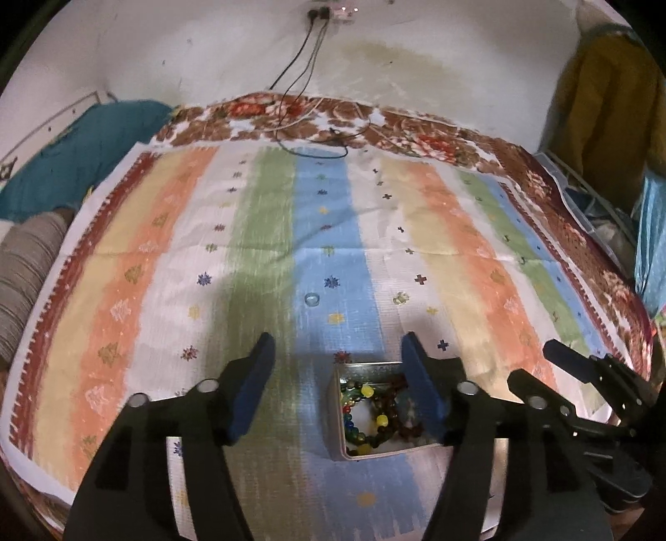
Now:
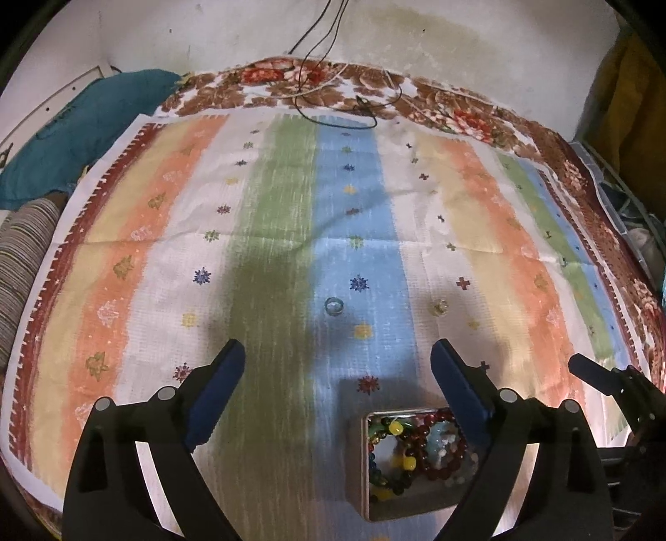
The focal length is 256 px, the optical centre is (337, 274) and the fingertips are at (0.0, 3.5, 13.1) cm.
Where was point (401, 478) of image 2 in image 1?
[377, 434]
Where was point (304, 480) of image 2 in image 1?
[293, 439]
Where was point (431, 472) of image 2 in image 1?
[402, 429]
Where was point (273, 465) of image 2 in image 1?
[266, 427]
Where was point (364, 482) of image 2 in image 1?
[341, 436]
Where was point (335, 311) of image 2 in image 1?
[313, 303]
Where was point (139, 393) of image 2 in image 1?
[151, 374]
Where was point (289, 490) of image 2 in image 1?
[280, 448]
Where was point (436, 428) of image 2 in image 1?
[403, 393]
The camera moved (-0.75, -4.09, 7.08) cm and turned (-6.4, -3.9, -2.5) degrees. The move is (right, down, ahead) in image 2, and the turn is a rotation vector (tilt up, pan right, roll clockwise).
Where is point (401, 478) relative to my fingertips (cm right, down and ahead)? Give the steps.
In image 1: (377, 434)
Lens distortion: too large to triangulate
Depth ~ 17.6 cm
Right of the camera ~ 6.0 cm
Down from the camera ~ 18.9 cm
Offset = (right, down, depth) - fingertips = (6.0, 18.9, 17.6) - (0.0, 3.5, 13.1) = (6.0, 15.4, 4.5) cm
If I closed now, would that point be between the fingertips? no
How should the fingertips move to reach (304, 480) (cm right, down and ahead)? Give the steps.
In image 1: (293, 439)
Lens distortion: too large to triangulate
Depth ~ 17.1 cm
Right of the camera ~ -2.9 cm
Down from the camera ~ 18.3 cm
Offset = (right, down, depth) - fingertips = (-2.9, 18.3, 17.1) - (0.0, 3.5, 13.1) = (-2.9, 14.8, 4.0) cm
If I closed now, would that point be between the fingertips? no
